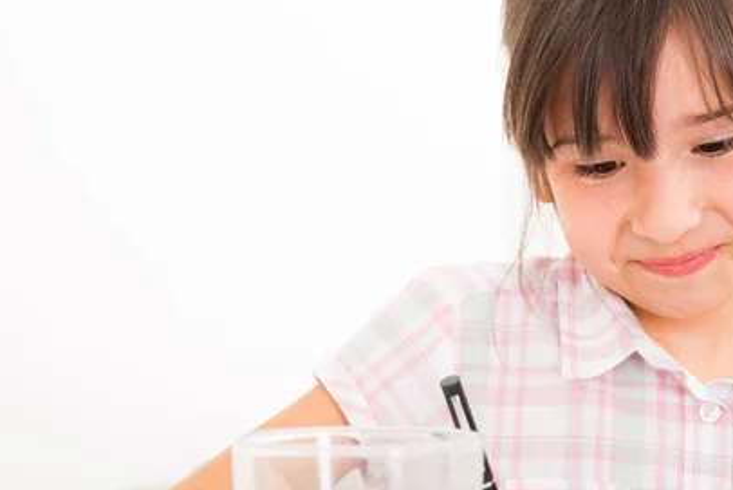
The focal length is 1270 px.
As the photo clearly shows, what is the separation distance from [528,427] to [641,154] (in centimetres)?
26

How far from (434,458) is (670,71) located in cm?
45

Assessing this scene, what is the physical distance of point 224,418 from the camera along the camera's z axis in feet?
4.06

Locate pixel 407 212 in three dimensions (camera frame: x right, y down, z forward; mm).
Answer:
(48, -38, 1489)

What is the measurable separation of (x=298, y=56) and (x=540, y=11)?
54 cm

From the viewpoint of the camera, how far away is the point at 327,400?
0.90 meters

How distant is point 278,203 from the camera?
1301 mm

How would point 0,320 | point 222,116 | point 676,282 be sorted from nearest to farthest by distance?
point 676,282 < point 0,320 < point 222,116

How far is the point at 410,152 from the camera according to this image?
1.50m

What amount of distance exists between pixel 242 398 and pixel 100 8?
1.32 feet

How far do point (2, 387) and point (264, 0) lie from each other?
1.60ft

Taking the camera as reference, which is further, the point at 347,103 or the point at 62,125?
the point at 347,103

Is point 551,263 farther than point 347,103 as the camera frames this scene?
No

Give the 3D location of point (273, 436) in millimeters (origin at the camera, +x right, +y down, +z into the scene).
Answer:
(-30, 62, 413)

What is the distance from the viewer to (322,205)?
4.45ft

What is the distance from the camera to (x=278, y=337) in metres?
1.31

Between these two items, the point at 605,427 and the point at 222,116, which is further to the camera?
the point at 222,116

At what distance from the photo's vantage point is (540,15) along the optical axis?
32.5 inches

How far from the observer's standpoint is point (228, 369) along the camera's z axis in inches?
48.8

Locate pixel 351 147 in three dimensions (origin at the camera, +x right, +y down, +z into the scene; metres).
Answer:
(-0.02, -0.11, 1.40)

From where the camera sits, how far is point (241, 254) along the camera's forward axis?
1252mm

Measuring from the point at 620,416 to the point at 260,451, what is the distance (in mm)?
581

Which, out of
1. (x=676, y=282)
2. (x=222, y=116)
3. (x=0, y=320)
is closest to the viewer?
(x=676, y=282)
